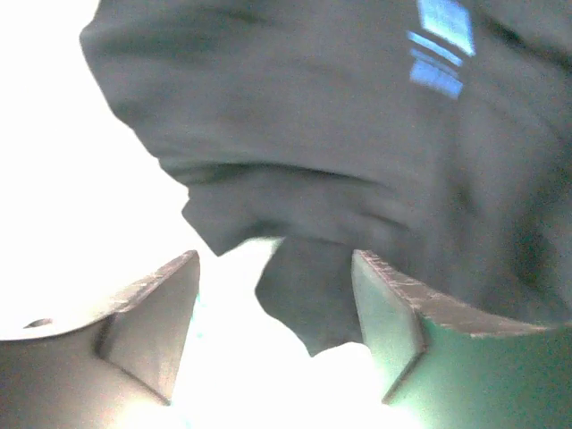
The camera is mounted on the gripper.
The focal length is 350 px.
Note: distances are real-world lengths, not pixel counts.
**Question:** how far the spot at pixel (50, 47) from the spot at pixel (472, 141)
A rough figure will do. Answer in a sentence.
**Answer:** Going straight from the spot at pixel (50, 47) to the spot at pixel (472, 141) covers 12 inches.

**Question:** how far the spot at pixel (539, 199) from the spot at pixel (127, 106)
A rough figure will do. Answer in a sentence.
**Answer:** Going straight from the spot at pixel (539, 199) to the spot at pixel (127, 106) covers 9 inches.

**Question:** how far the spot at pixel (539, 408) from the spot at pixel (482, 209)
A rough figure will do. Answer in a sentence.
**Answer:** Going straight from the spot at pixel (539, 408) to the spot at pixel (482, 209) covers 6 inches.

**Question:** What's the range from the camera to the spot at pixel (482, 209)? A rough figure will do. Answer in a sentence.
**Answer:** The depth of the spot at pixel (482, 209) is 7 inches.

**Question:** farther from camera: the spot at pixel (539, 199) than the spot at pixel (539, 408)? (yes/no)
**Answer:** yes

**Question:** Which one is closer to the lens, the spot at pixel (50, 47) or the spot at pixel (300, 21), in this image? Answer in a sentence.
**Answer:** Between the spot at pixel (50, 47) and the spot at pixel (300, 21), the lens is nearest to the spot at pixel (300, 21).

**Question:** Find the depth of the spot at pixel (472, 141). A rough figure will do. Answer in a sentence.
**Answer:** From the viewpoint of this photo, the spot at pixel (472, 141) is 7 inches away.

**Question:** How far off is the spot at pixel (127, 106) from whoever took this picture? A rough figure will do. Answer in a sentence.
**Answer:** Seen from the camera, the spot at pixel (127, 106) lies at a depth of 8 inches.

